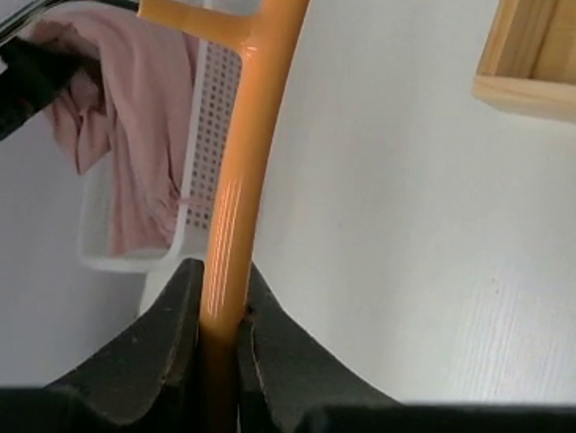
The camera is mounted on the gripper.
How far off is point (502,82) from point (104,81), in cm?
about 38.5 cm

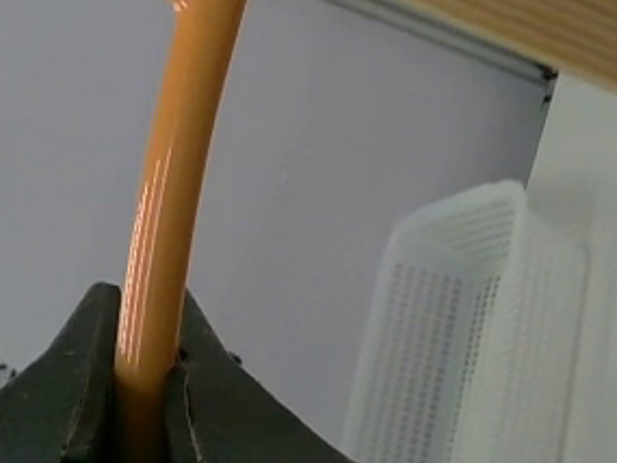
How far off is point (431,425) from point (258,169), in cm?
about 34.6 cm

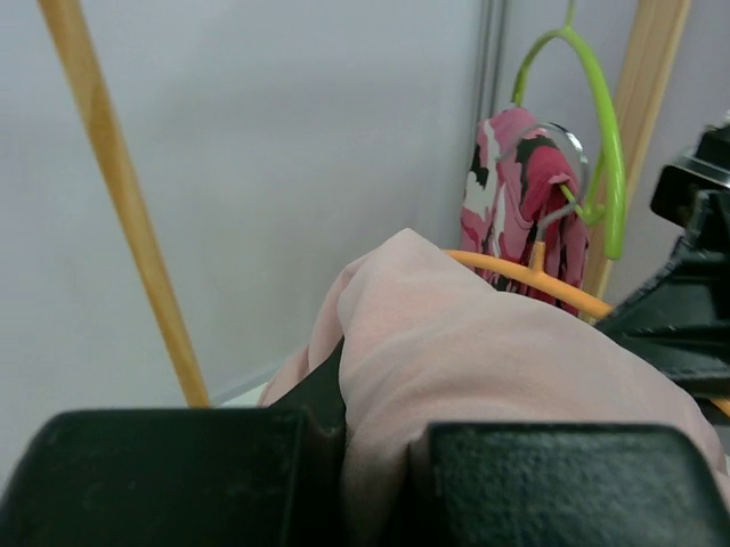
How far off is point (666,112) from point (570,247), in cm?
about 23.6 cm

